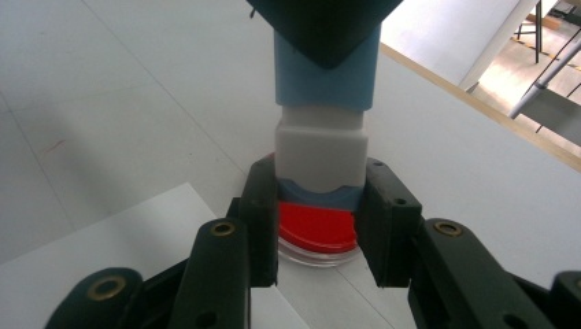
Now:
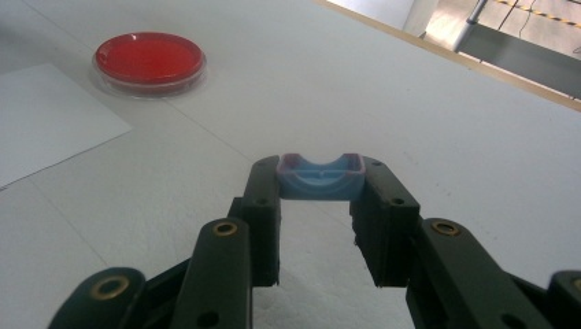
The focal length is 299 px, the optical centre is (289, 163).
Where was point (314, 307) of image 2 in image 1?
out of view
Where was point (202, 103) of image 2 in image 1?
hidden
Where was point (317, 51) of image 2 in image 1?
[472, 171]
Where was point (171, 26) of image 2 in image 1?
hidden
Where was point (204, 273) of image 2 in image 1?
on the gripper
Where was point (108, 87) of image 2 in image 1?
hidden
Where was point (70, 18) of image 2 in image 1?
[198, 98]
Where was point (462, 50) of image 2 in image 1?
[523, 112]
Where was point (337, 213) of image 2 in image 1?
out of view
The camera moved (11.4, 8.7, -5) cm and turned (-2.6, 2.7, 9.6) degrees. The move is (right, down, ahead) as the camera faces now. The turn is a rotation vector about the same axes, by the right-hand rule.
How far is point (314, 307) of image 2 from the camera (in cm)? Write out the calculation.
Match in image 1: out of view, so can't triangulate
Depth by eye: about 12.9 cm
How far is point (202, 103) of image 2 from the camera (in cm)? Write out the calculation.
Match in image 1: hidden, so can't triangulate
Depth by eye: about 21.7 cm
